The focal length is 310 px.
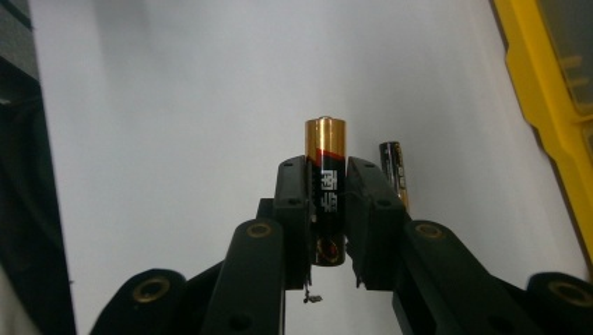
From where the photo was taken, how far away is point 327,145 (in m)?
0.10

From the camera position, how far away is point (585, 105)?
0.617 ft

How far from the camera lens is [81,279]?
0.21m

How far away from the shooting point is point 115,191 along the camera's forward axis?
223 mm

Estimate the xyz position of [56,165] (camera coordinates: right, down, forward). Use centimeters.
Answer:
(-17.9, -0.1, 22.5)

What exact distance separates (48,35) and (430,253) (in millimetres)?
309

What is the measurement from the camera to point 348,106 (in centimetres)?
22.7

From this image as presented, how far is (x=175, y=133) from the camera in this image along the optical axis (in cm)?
22.7

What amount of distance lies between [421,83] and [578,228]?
5.87 inches

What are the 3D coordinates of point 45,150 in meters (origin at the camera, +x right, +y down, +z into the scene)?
(-0.238, -0.016, 0.287)

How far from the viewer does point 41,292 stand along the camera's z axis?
26.4 cm

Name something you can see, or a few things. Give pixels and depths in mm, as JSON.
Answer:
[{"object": "thinner battery", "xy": [392, 168], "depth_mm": 209}]

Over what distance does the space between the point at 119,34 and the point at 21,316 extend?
0.24m

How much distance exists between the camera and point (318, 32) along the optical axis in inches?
9.23

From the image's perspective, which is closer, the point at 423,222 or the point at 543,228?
the point at 423,222

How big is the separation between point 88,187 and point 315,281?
179 mm

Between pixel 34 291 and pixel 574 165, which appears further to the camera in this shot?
pixel 34 291

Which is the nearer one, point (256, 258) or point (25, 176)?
point (256, 258)
